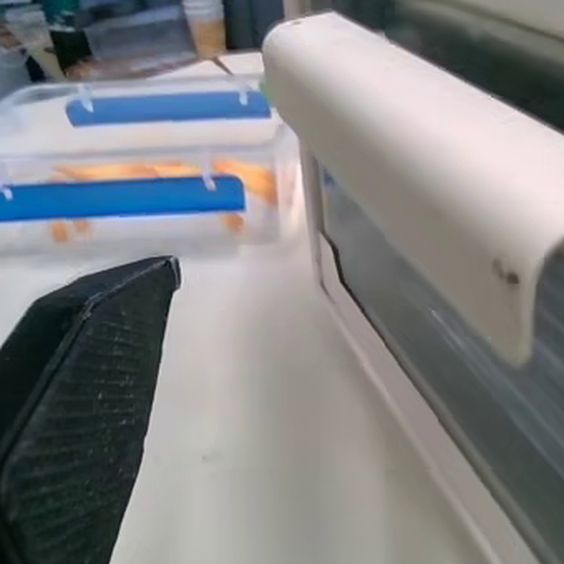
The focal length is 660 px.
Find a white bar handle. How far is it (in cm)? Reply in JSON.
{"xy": [452, 175], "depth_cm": 9.7}
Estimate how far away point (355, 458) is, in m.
0.260
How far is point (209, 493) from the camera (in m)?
0.253
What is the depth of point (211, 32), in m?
1.012
